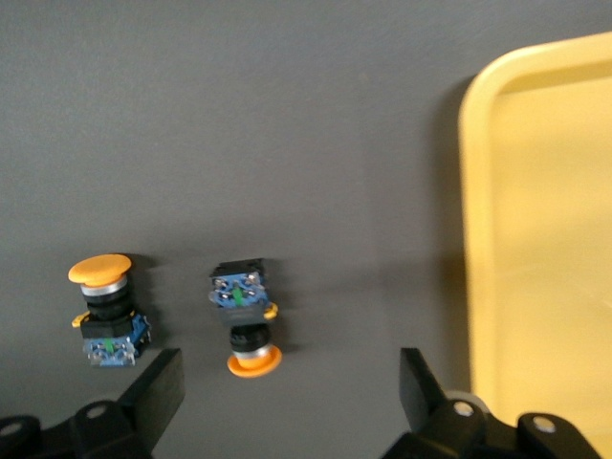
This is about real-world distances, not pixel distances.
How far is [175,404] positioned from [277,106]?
0.600 ft

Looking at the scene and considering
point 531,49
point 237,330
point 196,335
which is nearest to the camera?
point 531,49

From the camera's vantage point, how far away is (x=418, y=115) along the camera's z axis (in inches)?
9.55

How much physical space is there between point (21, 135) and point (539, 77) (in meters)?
0.34

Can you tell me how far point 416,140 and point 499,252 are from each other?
102 millimetres

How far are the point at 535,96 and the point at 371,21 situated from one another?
0.378 feet

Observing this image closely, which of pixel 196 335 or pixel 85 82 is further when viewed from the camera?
pixel 196 335

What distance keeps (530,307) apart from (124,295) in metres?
0.30

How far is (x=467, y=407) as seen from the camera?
102mm

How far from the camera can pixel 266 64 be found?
23.6cm

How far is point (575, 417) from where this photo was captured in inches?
12.10

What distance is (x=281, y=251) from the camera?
273 mm

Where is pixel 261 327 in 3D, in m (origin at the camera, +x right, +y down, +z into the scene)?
(-0.034, 0.069, 0.265)

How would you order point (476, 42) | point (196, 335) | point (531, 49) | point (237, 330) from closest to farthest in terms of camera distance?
point (531, 49), point (476, 42), point (237, 330), point (196, 335)

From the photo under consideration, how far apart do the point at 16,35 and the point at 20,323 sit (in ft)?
0.69

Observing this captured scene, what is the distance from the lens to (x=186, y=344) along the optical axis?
0.30 metres

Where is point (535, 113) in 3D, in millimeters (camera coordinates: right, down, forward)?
(148, -76, 238)

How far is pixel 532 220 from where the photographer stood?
0.26 m

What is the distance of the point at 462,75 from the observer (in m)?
0.23

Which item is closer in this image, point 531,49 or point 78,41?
point 531,49

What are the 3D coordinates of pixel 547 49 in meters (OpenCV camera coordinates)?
(0.131, -0.100, 0.201)

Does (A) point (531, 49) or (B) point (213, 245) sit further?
(B) point (213, 245)

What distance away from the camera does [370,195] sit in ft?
0.85
